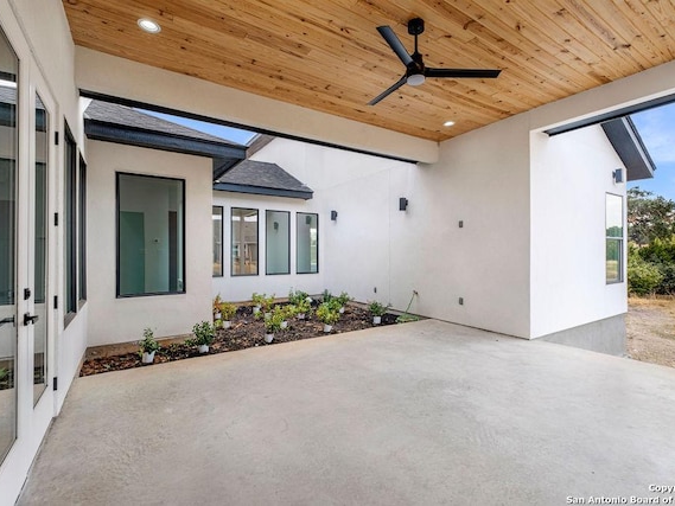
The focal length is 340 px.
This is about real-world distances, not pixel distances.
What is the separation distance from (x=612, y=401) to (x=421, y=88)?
155 inches

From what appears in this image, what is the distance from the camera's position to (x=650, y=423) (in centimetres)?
261

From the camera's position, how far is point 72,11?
2965 mm

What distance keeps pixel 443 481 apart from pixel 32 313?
273cm

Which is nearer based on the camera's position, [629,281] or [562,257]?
[562,257]

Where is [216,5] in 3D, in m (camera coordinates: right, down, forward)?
(-1.00, -2.07, 2.87)

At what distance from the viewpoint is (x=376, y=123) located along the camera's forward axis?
5517mm

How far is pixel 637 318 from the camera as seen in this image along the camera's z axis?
859cm

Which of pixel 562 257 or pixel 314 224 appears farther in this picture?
pixel 314 224

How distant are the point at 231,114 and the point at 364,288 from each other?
5.35 m

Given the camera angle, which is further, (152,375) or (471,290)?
(471,290)

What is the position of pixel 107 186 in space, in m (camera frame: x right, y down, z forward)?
(-3.21, -0.93, 4.85)

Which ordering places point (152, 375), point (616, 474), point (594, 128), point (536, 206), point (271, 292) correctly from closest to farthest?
1. point (616, 474)
2. point (152, 375)
3. point (536, 206)
4. point (594, 128)
5. point (271, 292)

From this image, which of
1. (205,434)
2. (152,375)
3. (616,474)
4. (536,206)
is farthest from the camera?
(536,206)

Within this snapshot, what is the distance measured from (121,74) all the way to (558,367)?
230 inches

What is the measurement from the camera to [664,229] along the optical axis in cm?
1163

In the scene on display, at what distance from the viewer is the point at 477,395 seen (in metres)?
3.19

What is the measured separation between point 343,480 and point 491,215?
473 cm

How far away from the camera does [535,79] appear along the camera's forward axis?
4058 millimetres

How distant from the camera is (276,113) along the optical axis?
4649 millimetres

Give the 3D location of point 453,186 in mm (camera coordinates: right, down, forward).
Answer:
(2147, -1221, 6169)

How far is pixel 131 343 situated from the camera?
16.3 feet

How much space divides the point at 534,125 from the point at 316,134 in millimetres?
3222
